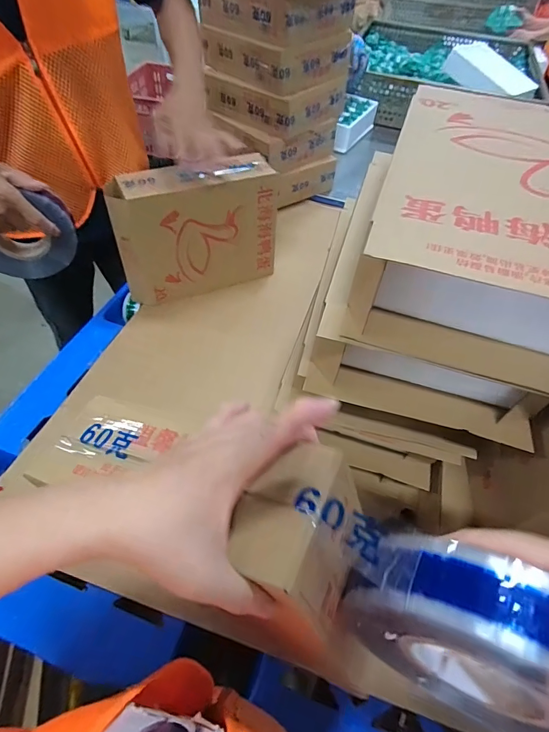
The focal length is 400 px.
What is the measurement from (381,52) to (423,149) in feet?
6.56

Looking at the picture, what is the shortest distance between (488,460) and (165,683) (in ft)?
1.42

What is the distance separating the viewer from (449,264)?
0.935ft

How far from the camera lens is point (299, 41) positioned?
34.81 inches

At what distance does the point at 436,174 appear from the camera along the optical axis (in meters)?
0.36

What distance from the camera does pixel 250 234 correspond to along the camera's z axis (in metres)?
0.86

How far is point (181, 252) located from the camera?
2.624ft

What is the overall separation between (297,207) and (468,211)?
37.13 inches

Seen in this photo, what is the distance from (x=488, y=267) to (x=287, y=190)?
0.94m

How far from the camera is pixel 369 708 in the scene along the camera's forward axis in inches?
18.91

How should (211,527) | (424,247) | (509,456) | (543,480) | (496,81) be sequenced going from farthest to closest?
(496,81), (509,456), (543,480), (424,247), (211,527)

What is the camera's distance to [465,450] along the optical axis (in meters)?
0.49

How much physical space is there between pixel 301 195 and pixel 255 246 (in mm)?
369

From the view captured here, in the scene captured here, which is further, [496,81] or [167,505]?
[496,81]

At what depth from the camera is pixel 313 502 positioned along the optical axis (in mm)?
228

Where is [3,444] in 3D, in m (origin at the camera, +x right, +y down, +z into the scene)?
(-0.435, 0.126, 0.641)

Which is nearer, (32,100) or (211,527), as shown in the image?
(211,527)

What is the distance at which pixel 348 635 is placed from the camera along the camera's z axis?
0.30 metres

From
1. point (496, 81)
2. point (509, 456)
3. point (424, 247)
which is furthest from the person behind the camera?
point (496, 81)

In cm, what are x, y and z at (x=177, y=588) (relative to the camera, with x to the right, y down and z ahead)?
(-4.8, 11.0, 19.7)

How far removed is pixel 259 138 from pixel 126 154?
0.34 metres

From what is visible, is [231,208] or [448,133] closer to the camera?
[448,133]

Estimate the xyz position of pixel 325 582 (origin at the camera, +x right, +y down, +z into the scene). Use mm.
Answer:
(32, 135, 248)
